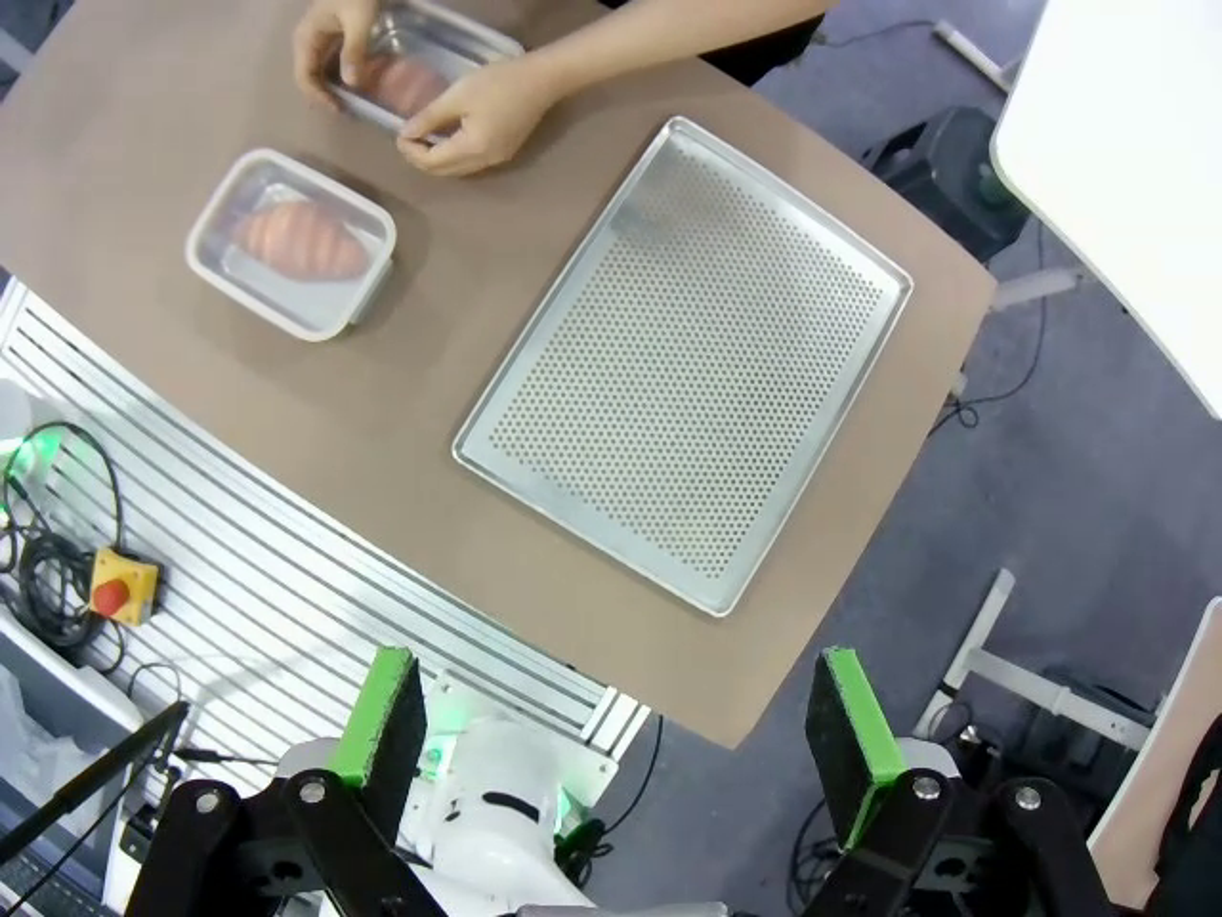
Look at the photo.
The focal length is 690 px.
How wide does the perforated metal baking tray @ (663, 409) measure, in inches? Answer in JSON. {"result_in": 12.1}
